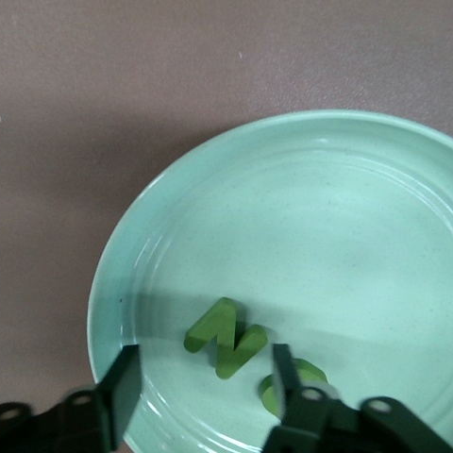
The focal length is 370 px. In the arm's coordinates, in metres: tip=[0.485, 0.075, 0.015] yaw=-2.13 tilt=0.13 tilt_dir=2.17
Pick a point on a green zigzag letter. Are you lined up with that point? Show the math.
Green zigzag letter: pixel (226, 337)
Going straight down, the gripper lands at: (207, 350)
Offset right in the picture ~ 0.009 m
Offset up in the picture ~ 0.006 m
Picture right, in the arm's axes = (cos(yaw), sin(yaw)) = (cos(-2.13), sin(-2.13)) = (-0.531, -0.848)
Picture up, in the arm's axes = (-sin(yaw), cos(yaw)) = (0.848, -0.531)
Move = offset right * picture right + offset up * picture up = 0.009 * (-0.531, -0.848) + 0.006 * (0.848, -0.531) = (0.000, -0.011) m
Goal = tip + move = (0.485, 0.075) + (0.000, -0.011) = (0.485, 0.064) m
Length of the move = sqrt(0.000**2 + (-0.011)**2) = 0.011 m
Lined up (within 0.02 m)? 0.011 < 0.02, so yes
